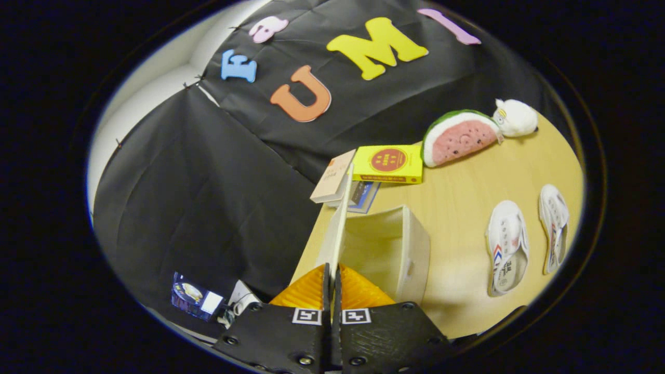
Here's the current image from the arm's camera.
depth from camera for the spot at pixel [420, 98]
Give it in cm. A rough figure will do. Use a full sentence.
From the viewpoint of this photo, the spot at pixel [420, 98] is 55 cm away.
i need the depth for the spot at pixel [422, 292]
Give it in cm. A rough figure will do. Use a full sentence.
The spot at pixel [422, 292] has a depth from the camera of 25 cm.
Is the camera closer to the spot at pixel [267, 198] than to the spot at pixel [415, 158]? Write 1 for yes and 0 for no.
0
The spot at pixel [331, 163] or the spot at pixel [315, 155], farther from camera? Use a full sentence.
For the spot at pixel [331, 163] versus the spot at pixel [315, 155], the deeper object is the spot at pixel [315, 155].
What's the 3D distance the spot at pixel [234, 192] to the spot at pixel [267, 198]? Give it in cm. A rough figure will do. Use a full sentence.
The real-world distance between the spot at pixel [234, 192] and the spot at pixel [267, 198] is approximately 21 cm.
